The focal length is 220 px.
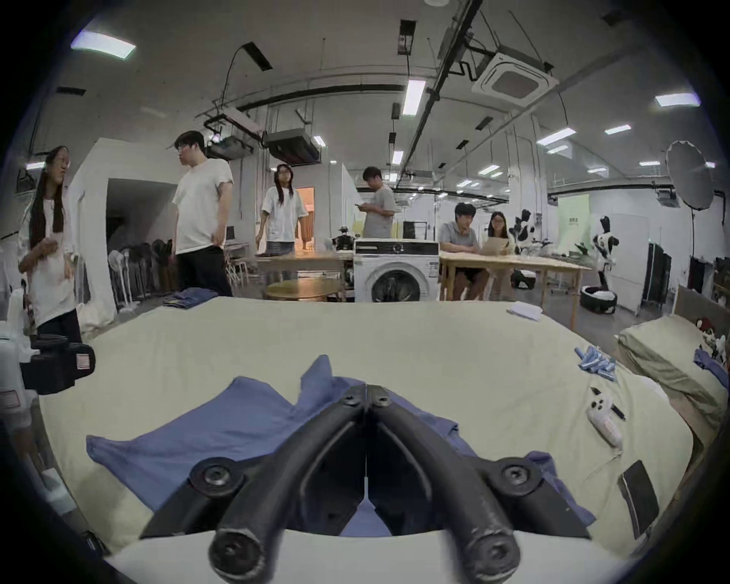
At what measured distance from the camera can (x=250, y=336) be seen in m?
0.64

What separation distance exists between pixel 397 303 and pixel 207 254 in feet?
4.05

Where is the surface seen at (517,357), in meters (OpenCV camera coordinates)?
(0.428, 0.182, 0.491)

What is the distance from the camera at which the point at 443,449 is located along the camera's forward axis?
63 millimetres

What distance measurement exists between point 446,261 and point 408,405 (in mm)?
1258

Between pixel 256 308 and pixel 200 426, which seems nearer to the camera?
pixel 200 426

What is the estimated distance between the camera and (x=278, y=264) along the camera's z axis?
156.1 centimetres

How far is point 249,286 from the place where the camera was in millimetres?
3835

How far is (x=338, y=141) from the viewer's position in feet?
23.08

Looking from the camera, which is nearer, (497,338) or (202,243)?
(497,338)

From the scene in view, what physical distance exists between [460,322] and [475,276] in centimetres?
157.1

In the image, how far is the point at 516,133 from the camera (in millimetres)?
4232

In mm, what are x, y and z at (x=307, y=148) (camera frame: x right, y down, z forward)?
(-1500, -3731, 4672)

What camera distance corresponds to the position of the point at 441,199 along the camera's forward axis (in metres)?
7.56

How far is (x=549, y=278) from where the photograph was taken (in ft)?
11.87

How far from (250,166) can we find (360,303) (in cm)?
629.8

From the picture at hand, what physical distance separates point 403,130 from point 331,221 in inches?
189.24

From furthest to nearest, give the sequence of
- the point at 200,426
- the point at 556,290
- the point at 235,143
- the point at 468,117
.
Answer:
the point at 468,117 → the point at 235,143 → the point at 556,290 → the point at 200,426

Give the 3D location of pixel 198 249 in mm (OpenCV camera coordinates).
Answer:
(-1084, -280, 1118)

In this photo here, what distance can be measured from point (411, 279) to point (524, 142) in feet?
22.31

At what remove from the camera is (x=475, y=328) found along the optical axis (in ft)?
2.28

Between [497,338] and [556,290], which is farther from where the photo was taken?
[556,290]

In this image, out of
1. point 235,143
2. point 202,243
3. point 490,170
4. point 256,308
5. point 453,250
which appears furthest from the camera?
point 490,170
